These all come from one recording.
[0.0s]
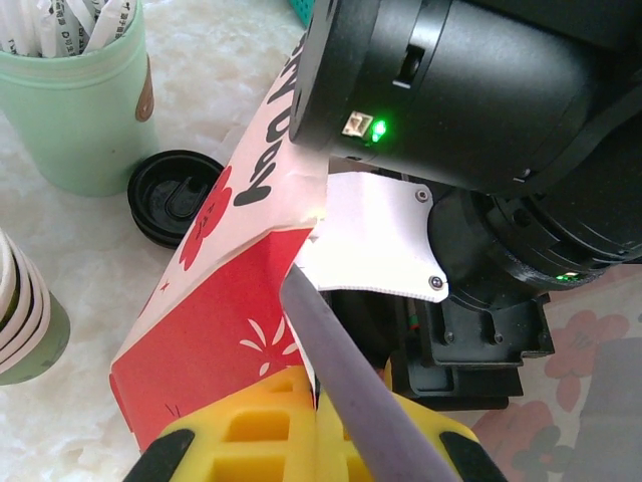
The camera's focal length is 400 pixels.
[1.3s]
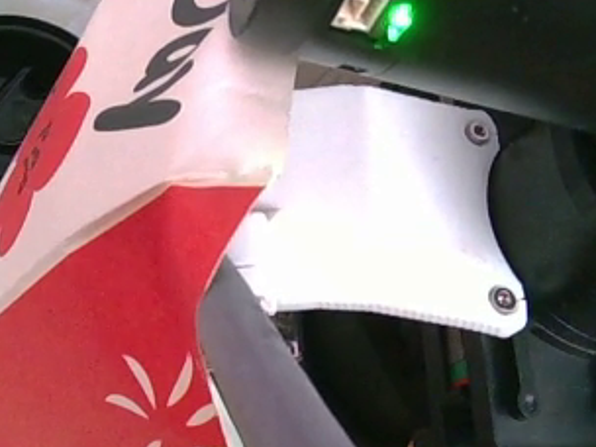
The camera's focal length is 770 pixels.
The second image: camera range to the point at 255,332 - 0.077 m
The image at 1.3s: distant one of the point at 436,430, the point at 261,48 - the point at 436,430
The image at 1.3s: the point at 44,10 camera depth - 0.386 m
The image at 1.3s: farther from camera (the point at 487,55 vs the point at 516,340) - the point at 516,340
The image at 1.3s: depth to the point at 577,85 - 0.096 m
